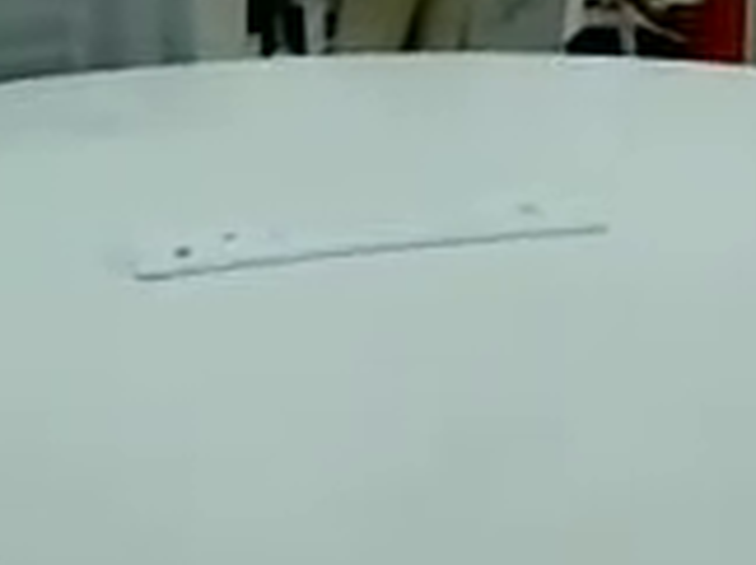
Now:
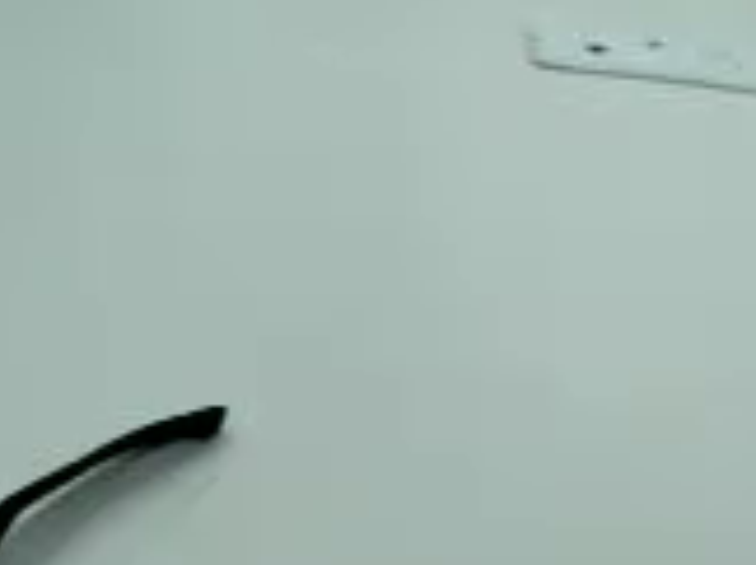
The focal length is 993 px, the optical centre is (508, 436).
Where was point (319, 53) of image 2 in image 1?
out of view
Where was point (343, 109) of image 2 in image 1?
[0, 345]
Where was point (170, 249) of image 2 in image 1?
out of view
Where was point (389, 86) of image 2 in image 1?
[31, 318]
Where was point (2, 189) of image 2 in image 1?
out of view
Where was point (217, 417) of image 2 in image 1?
out of view
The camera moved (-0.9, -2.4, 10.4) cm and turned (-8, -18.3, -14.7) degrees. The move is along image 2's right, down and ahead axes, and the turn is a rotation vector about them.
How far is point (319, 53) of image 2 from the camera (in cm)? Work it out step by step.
In image 1: out of view, so can't triangulate
Depth by eye ≈ 38.3 cm
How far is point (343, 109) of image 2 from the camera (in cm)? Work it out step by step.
In image 1: (0, 345)
Lens distortion: too large to triangulate
Depth by eye ≈ 34.3 cm
